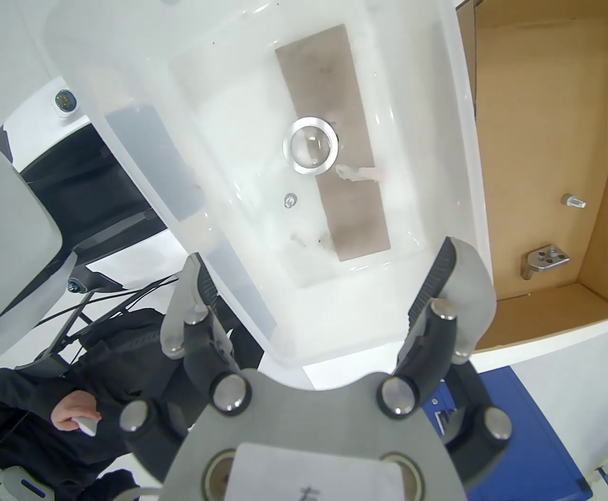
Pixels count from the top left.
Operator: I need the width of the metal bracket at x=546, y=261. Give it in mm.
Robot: 28 millimeters.
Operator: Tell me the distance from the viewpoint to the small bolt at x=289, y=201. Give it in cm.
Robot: 23.9 centimeters.
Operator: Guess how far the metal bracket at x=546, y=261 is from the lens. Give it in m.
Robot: 0.253 meters.
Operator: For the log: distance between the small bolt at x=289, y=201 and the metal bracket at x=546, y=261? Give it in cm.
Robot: 30.0 centimeters.
